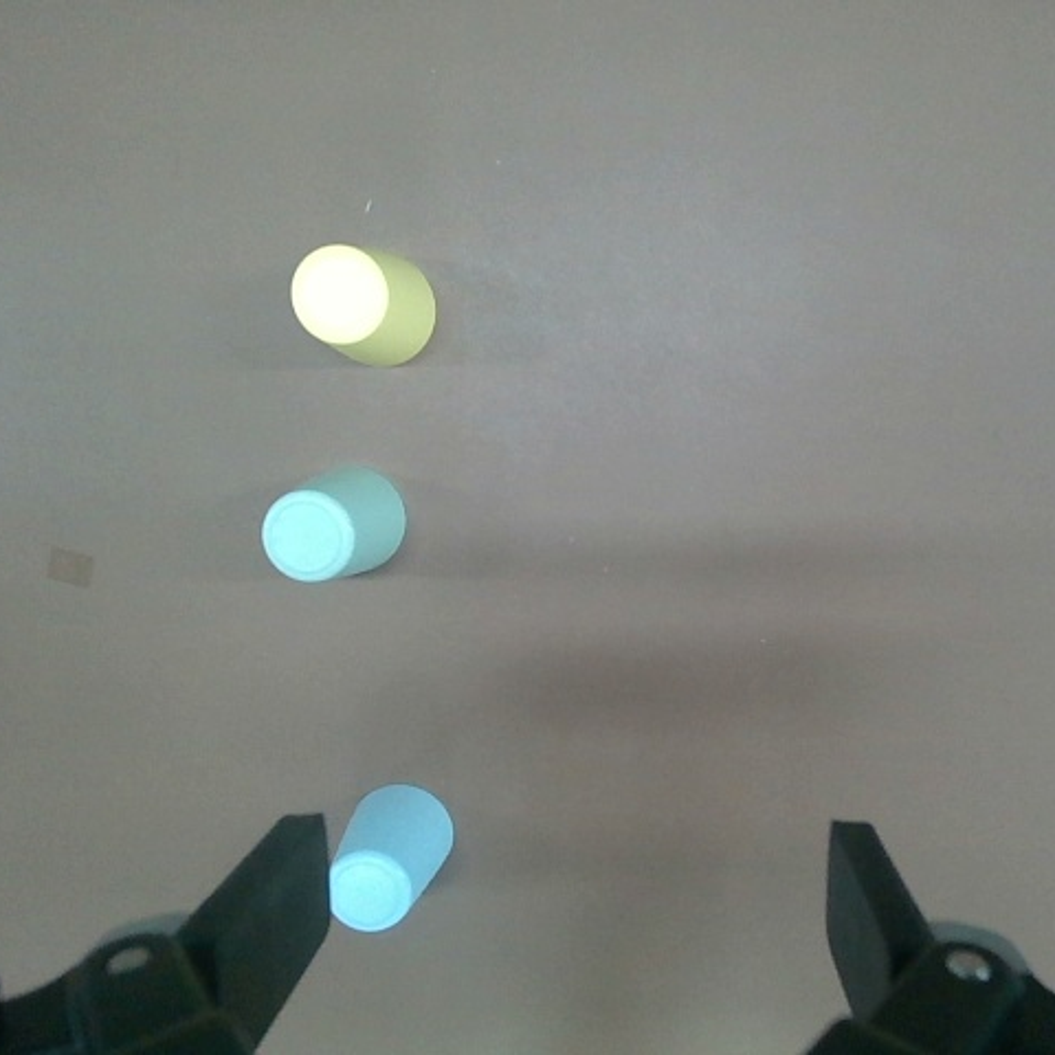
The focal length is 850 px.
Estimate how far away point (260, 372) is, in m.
0.58
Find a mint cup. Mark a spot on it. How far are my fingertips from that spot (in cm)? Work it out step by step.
Where the fingertips would meet: at (587, 840), depth ≈ 16.4 cm
Mint cup: at (341, 522), depth ≈ 50.5 cm
Forward = object depth - fingertip depth = 50.5 - 16.4 = 34.1 cm
Right of the fingertips ≈ -16.8 cm
Down from the fingertips ≈ -6.5 cm
Distance = √(forward² + right² + down²) = √(34.1² + (-16.8)² + (-6.5)²) = 38.6 cm
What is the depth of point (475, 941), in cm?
63.6
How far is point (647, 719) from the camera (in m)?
0.61
